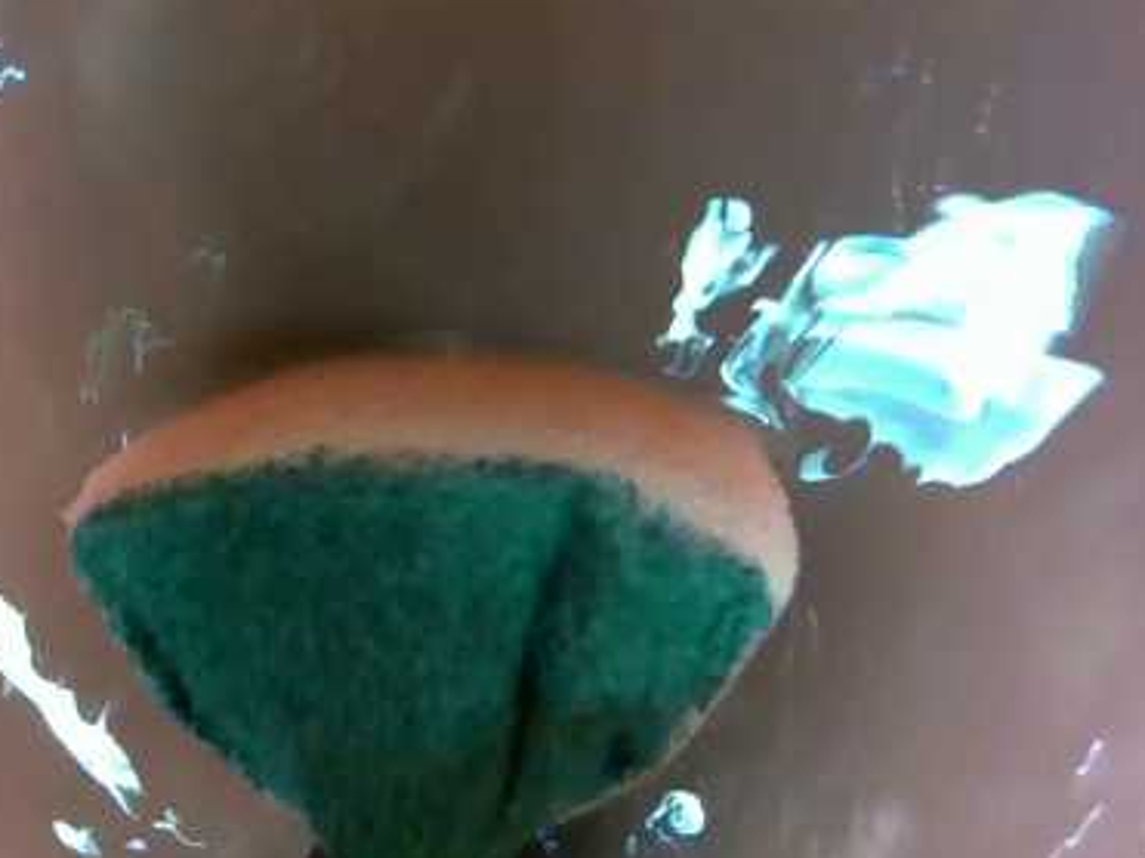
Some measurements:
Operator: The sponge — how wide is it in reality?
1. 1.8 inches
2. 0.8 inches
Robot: 1
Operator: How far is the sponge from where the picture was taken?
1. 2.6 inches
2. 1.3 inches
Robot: 1
